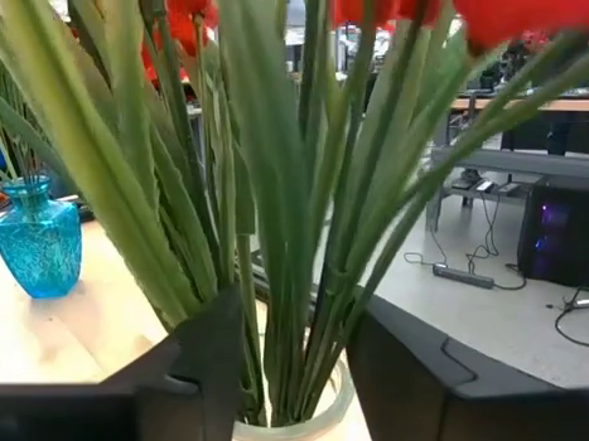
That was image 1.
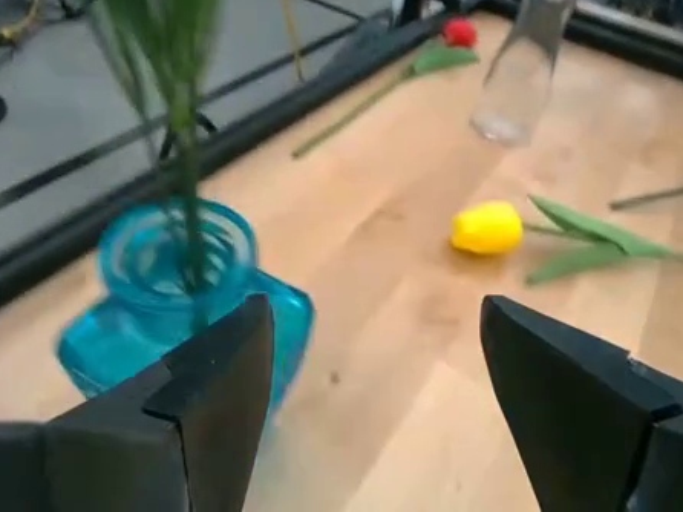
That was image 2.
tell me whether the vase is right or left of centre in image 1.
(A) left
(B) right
(A) left

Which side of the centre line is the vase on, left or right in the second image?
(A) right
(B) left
(A) right

